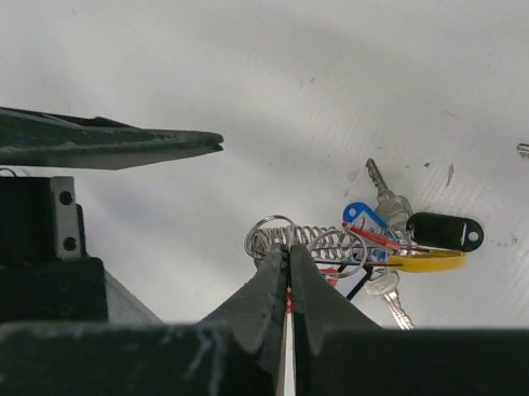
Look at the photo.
1. Do you know how wide the black-tagged key located at (433, 230) is?
A. 1.0 cm
B. 4.5 cm
C. 2.1 cm
C. 2.1 cm
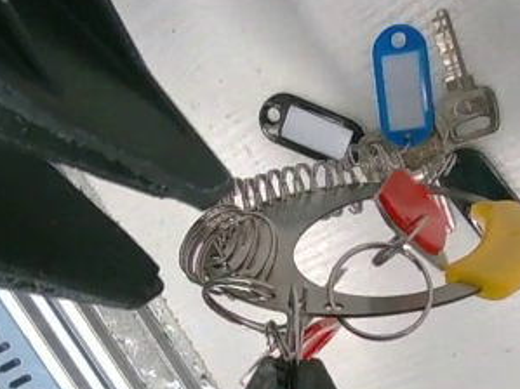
2. Do you know how wide the red-tagged key located at (407, 204) is?
A. 1.3 cm
B. 2.4 cm
A. 1.3 cm
